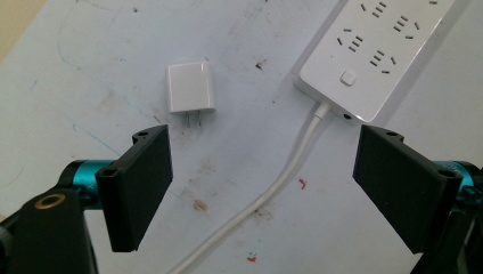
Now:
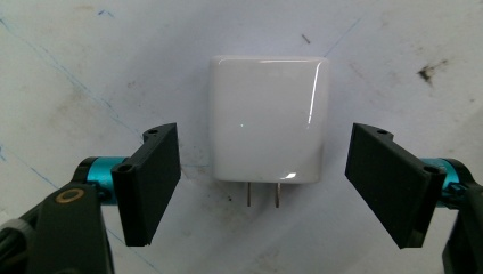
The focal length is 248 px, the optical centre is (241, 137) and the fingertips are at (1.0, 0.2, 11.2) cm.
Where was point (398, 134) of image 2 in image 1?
[253, 92]
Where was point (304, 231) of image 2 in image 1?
[220, 144]
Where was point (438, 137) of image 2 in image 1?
[271, 91]
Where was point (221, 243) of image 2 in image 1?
[181, 157]
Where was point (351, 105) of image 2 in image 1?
[230, 82]
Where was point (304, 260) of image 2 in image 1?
[223, 160]
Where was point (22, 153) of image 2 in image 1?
[84, 125]
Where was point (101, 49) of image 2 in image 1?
[120, 74]
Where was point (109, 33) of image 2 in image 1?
[124, 67]
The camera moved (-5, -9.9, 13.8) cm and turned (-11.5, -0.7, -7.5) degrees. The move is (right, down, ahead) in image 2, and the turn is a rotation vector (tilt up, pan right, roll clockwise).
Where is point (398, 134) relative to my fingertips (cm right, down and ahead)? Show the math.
In image 1: (253, 92)
Lens distortion: small
Without the rotation = (253, 92) rotated by (11.5, 0.7, 7.5) degrees = (266, 40)
Parallax in x = 266 − 398 = -132 px
Pixels from centre = 266 − 241 = 25 px
Depth = (focal length × move right − pixels from centre × move ahead) ÷ parallax = (248 × (-5) − 25 × 13.8) ÷ (-132) = (-1240 − 345) ÷ (-132) = -1585 ÷ (-132) = 12.0 cm
Right of the camera = (x − centre x) × depth ÷ focal length = (398 − 241) × 12.0 ÷ 248 = 7.6 cm
Down from the camera = (y − centre y) × depth ÷ focal length = (134 − 137) × 12.0 ÷ 248 = -0.1 cm
Offset = (right, down, depth) − fingertips = (7.6, -0.1, 12.0) − (1.0, 0.2, 11.2) = (6.6, -0.3, 0.8) cm
Would the fingertips close on that exact spot? no
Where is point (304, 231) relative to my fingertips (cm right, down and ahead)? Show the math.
In image 1: (220, 144)
Lens distortion: small
Without the rotation = (220, 144) rotated by (11.5, 0.7, 7.5) degrees = (225, 91)
Parallax in y = 91 − 231 = -140 px
Pixels from centre = 91 − 137 = -46 px
Depth = (focal length × move down − pixels from centre × move ahead) ÷ parallax = (248 × (-9.9) − (-46) × 13.8) ÷ (-140) = (-2455.2 − (-634.8)) ÷ (-140) = -1820.4 ÷ (-140) = 13.0 cm
Right of the camera = (x − centre x) × depth ÷ focal length = (304 − 241) × 13.0 ÷ 248 = 3.3 cm
Down from the camera = (y − centre y) × depth ÷ focal length = (231 − 137) × 13.0 ÷ 248 = 4.9 cm
Offset = (right, down, depth) − fingertips = (3.3, 4.9, 13.0) − (1.0, 0.2, 11.2) = (2.3, 4.7, 1.8) cm
Would the fingertips close on that exact spot? no
